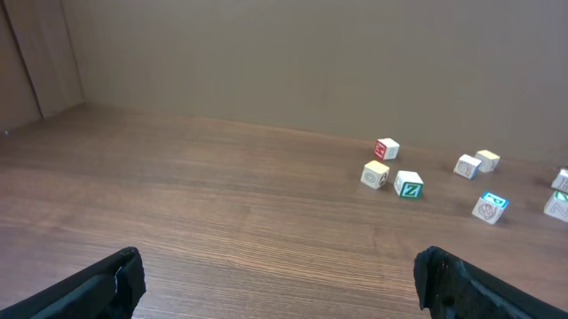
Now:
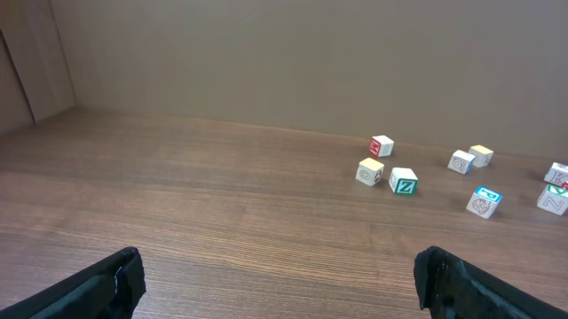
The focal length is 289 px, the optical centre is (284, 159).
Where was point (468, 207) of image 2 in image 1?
[473, 212]
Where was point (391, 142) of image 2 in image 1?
[397, 145]
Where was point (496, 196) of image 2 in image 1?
[502, 201]
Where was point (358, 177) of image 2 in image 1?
[363, 180]
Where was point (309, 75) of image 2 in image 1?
[315, 77]
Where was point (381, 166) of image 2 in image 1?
[386, 169]
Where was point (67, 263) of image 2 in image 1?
[73, 259]
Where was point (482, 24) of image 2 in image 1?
[491, 28]
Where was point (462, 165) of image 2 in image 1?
[468, 169]
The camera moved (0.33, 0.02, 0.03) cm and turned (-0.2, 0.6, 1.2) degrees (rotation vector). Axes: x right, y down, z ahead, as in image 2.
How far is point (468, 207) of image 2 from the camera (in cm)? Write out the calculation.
Same point in image 1: (473, 212)
Lens distortion: small
Without the rotation = (473, 212) rotated by (0.2, -0.6, -1.2) degrees = (470, 207)
Disparity in x = 470 - 468 = 2 px, too small to triangulate
Depth ≈ 42.0 cm
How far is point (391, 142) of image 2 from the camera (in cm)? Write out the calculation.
Same point in image 1: (397, 145)
Lens distortion: small
Without the rotation = (397, 145) rotated by (0.2, -0.6, -1.2) degrees = (393, 142)
Disparity in x = 393 - 391 = 2 px, too small to triangulate
Depth ≈ 53.7 cm
